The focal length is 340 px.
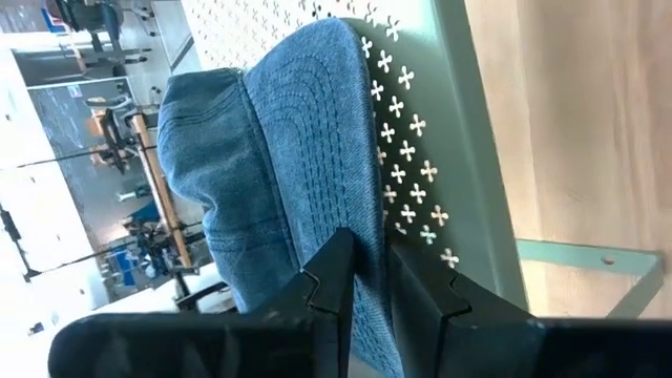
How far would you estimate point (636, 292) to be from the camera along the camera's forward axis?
8.03 inches

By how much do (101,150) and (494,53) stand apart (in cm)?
424.5

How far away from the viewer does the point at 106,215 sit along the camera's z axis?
3.575 meters

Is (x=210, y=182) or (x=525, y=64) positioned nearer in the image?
(x=210, y=182)

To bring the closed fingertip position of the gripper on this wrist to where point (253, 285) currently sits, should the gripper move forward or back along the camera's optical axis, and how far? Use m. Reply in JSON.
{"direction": "forward", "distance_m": 0.042}

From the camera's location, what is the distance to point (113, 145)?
325.8cm

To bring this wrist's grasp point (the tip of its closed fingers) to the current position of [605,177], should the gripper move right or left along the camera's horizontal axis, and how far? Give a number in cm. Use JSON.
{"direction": "right", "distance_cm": 14.7}

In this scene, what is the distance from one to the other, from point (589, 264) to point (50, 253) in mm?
4656

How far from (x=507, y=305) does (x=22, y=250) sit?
4.740 metres

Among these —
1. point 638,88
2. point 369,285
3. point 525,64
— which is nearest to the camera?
point 369,285

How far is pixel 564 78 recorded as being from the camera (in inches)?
7.82

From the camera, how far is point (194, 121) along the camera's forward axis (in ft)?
0.540

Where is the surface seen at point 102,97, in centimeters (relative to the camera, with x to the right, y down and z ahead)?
(-254.4, -102.0, 362.8)

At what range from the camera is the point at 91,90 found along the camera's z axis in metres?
3.587

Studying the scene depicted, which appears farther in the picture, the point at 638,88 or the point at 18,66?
the point at 18,66

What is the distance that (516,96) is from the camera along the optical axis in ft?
0.737

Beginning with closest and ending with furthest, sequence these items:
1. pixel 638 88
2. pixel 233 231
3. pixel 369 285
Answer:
pixel 369 285 → pixel 233 231 → pixel 638 88

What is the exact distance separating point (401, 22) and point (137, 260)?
4058 mm

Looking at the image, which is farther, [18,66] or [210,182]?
[18,66]

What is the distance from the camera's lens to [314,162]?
0.383 feet

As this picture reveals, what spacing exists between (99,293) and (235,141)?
15.115 feet

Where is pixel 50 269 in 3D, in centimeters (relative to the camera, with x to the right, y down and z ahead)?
(-306.0, 82.7, 358.0)

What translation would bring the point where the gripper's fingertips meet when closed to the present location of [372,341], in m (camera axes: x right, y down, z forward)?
(0.001, 0.030, 0.001)

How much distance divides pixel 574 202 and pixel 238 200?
0.207 meters

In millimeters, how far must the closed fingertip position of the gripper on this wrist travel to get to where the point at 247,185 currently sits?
66

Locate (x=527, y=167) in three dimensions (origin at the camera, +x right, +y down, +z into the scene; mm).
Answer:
(131, -17, 233)

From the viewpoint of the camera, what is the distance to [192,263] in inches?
113.92
